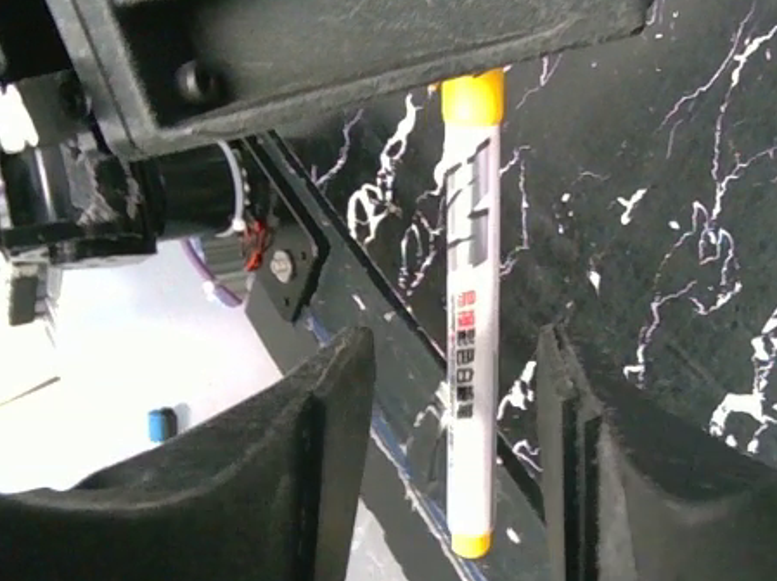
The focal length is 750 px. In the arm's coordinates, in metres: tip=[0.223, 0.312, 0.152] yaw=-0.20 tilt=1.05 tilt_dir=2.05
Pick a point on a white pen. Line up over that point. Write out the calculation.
White pen: at (469, 322)
Spot straight below the gripper: (774, 266)
Offset right in the picture ≈ 0.005 m, after correcting for the viewing angle (in raw pixels, the point is left of the landing spot)
Offset up in the picture ≈ 0.004 m
Picture right, in the arm's axes = (cos(yaw), sin(yaw)) = (cos(-0.20), sin(-0.20)) = (0.980, -0.199)
Picture up, in the arm's axes = (-sin(yaw), cos(yaw)) = (0.199, 0.980)
Move = offset right × picture right + offset up × picture up = 0.005 × (0.980, -0.199) + 0.004 × (0.199, 0.980) = (0.006, 0.003) m
Target = tip + move = (0.223, 0.312) + (0.006, 0.003) = (0.229, 0.315) m
Distance to move = √(0.006² + 0.003²) = 0.007 m
Lined up to begin with (within 0.02 m)? 0.007 < 0.02, so yes
